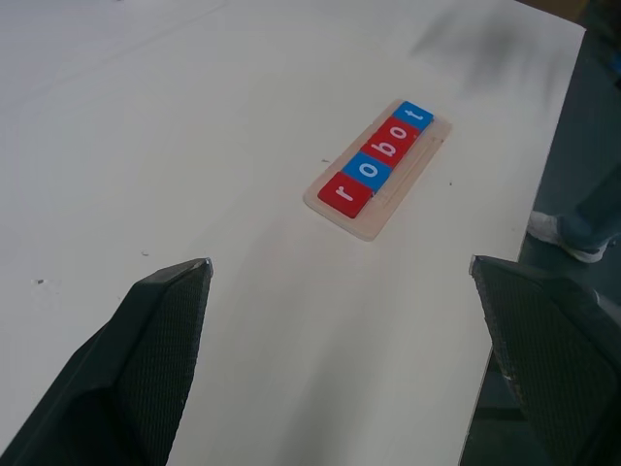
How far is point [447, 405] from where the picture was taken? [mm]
~209 mm
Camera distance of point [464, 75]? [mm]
~426 mm
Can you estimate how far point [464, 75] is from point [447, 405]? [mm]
~363 mm
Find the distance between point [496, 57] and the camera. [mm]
~470 mm
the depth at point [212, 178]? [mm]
~274 mm
